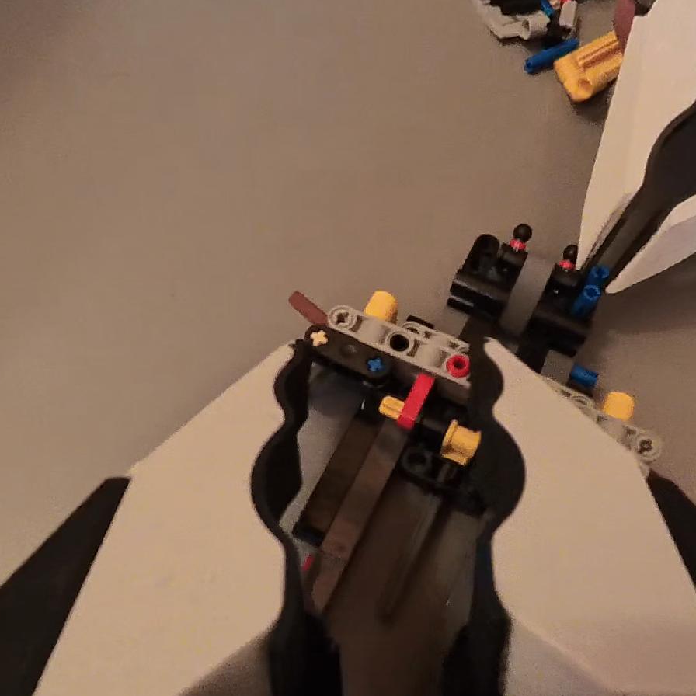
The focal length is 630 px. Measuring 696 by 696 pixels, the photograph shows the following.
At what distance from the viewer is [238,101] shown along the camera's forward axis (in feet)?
0.764

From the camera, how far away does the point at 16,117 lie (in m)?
0.223

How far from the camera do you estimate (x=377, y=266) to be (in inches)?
7.89

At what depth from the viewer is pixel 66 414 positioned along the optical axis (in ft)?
0.564

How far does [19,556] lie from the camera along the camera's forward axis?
153mm

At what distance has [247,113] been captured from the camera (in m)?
0.230

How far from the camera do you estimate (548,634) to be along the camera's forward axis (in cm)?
6.6

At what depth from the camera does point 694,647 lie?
0.207 ft
